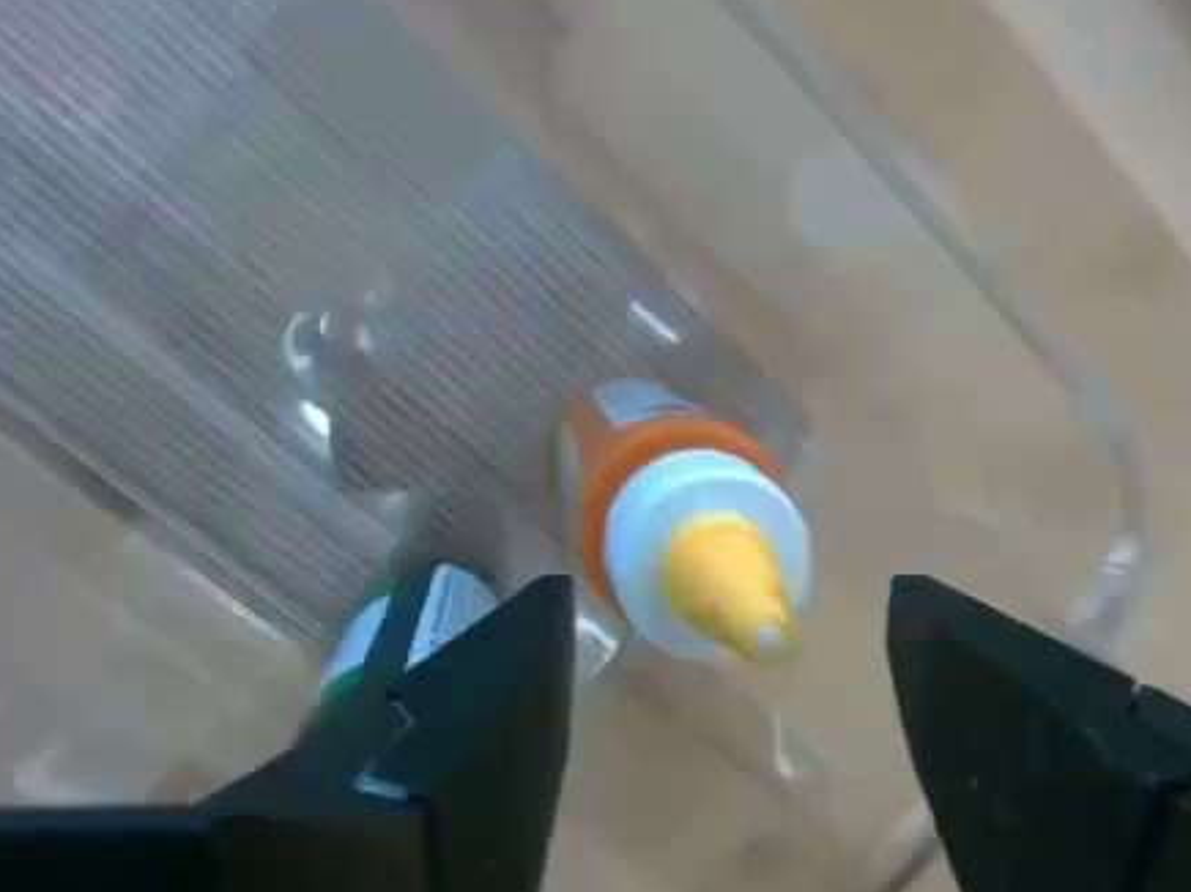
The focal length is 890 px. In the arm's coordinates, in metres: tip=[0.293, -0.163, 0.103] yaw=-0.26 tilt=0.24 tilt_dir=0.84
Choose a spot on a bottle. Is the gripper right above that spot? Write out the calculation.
Bottle: at (685, 521)
Spot straight below the gripper: (718, 576)
Gap right in the picture ≈ -0.004 m
Gap up in the picture ≈ 0.007 m
Picture right, in the arm's axes = (cos(yaw), sin(yaw)) = (cos(-0.26), sin(-0.26)) = (0.966, -0.257)
Picture up, in the arm's axes = (-sin(yaw), cos(yaw)) = (0.257, 0.966)
Move = gap right × picture right + gap up × picture up = -0.004 × (0.966, -0.257) + 0.007 × (0.257, 0.966) = (-0.002, 0.008) m
New position = tip + move = (0.293, -0.163) + (-0.002, 0.008) = (0.291, -0.155) m
Length of the move = √((-0.002)² + 0.008²) = 0.008 m
Lined up (within 0.02 m)? 0.008 < 0.02, so yes
